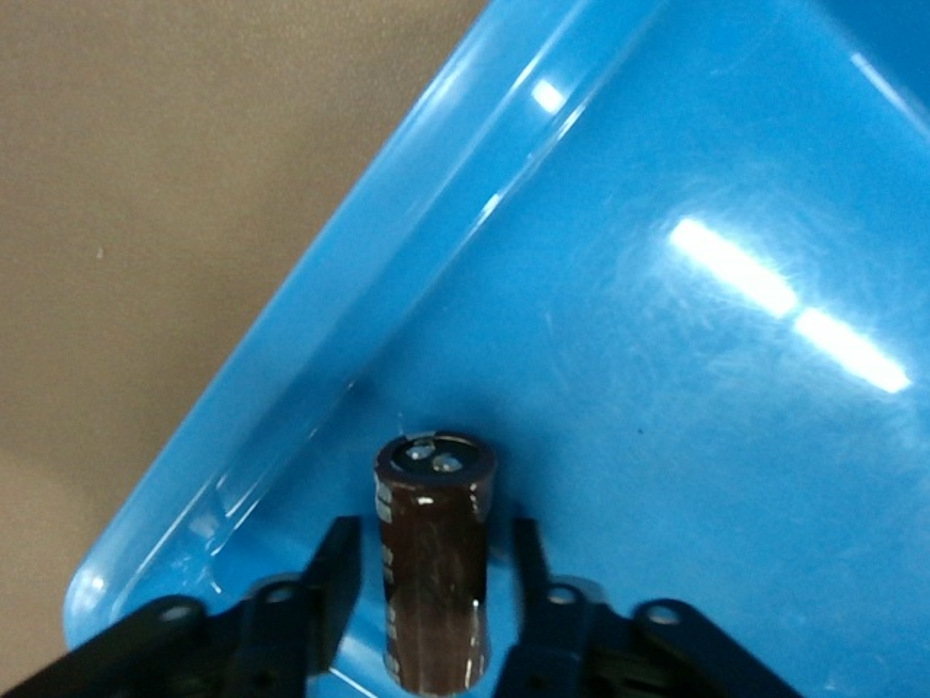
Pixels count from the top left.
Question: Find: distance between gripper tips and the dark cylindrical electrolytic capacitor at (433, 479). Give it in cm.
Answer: approx. 5.5 cm

